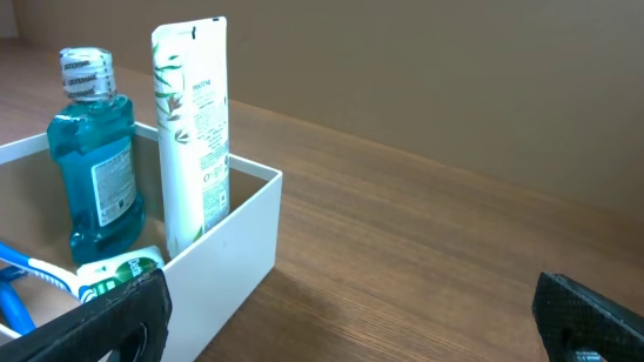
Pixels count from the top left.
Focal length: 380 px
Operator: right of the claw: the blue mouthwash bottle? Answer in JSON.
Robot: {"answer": false}
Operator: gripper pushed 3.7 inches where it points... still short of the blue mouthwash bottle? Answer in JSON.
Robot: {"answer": true}
